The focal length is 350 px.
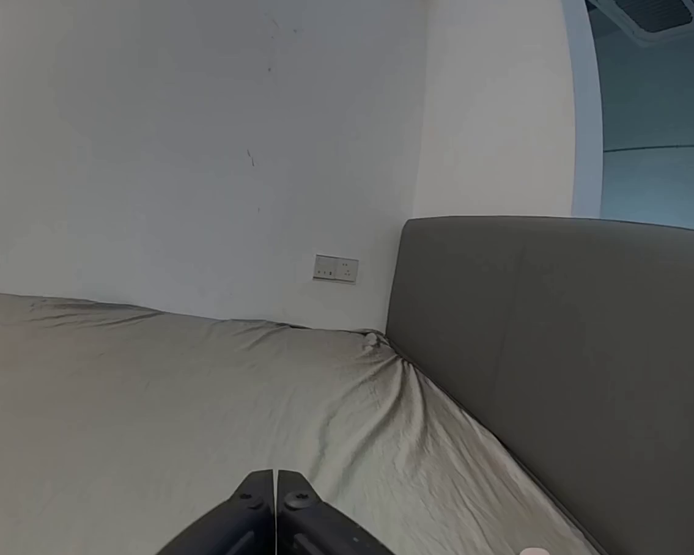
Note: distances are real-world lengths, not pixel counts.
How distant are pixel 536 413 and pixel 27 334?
1.35 meters

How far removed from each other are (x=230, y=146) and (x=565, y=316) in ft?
4.00

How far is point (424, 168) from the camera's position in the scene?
4.553ft

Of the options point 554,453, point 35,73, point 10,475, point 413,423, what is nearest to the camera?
point 10,475

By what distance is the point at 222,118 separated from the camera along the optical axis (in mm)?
1217

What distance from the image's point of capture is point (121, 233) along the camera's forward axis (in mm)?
1165

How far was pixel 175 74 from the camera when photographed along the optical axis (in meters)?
1.14

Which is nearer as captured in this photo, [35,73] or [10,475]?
[10,475]

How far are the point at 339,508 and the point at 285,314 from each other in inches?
39.37

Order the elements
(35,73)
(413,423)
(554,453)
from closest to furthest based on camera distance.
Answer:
(554,453), (413,423), (35,73)

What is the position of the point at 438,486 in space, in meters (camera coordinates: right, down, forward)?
(0.171, 0.347, 0.510)

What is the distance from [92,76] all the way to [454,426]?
5.887 feet

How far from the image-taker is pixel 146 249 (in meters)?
1.20

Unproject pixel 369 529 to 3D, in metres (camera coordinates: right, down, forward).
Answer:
(0.045, 0.340, 0.391)

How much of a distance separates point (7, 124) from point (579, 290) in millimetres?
2060

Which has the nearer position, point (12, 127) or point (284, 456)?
point (284, 456)

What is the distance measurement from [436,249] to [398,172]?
480 millimetres

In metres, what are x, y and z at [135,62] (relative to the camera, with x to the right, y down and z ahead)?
(-0.811, -0.937, 1.084)

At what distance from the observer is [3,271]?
1.02 meters

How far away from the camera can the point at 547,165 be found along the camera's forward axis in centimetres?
72.8

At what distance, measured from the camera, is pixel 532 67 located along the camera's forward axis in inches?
29.58

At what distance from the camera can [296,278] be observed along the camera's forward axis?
4.490 feet

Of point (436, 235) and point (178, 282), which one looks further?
point (178, 282)
